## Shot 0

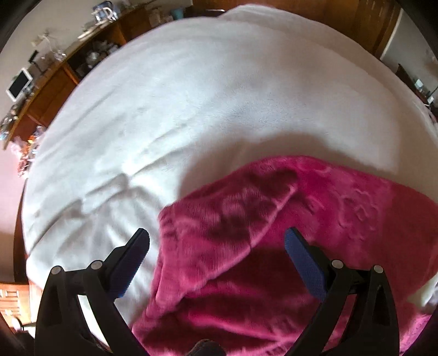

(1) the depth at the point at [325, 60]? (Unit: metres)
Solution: 0.205 meters
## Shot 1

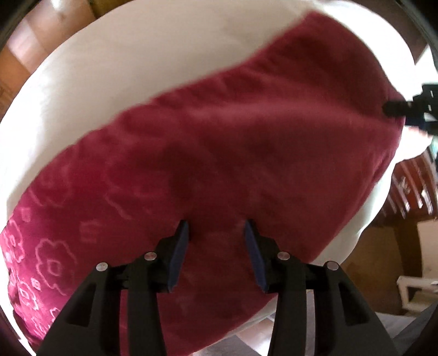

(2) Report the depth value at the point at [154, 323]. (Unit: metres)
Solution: 0.040 meters
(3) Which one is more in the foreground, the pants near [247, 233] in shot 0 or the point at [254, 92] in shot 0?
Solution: the pants near [247, 233] in shot 0
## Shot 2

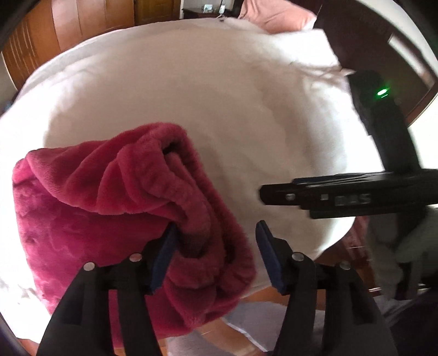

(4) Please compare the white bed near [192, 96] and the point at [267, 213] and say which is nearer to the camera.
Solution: the point at [267, 213]
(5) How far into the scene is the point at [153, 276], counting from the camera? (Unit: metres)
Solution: 0.071 meters
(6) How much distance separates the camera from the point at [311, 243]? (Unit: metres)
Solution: 0.283 meters
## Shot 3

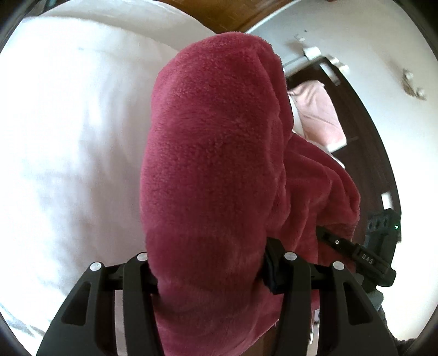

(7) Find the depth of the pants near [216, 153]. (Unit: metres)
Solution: 0.064 meters
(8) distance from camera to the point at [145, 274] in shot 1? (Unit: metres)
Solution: 0.063 meters
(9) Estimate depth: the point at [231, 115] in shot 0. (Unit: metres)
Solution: 0.206 meters
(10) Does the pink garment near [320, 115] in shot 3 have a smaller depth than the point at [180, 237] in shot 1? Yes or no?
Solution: no
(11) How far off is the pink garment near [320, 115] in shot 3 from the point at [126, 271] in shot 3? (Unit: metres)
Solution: 1.673 meters
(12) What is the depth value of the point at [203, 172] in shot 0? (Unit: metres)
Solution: 0.201 meters
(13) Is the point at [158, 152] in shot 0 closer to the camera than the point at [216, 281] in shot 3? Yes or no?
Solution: no
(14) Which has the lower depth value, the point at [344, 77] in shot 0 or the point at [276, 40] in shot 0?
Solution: the point at [344, 77] in shot 0
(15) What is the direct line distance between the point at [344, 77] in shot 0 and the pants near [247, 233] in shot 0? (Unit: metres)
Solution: 0.309 meters
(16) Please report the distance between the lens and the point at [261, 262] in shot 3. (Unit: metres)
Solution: 0.080 meters
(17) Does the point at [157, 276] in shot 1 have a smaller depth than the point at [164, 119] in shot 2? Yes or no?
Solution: yes
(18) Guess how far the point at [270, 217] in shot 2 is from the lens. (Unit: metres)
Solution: 0.264 meters
